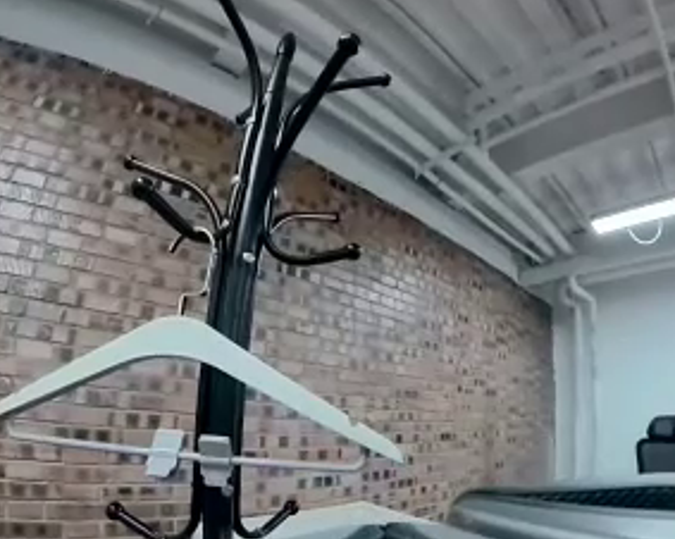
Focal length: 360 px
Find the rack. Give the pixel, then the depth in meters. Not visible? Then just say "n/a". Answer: (234, 206), 0.4 m
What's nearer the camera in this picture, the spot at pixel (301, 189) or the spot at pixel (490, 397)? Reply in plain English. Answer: The spot at pixel (301, 189), I think.
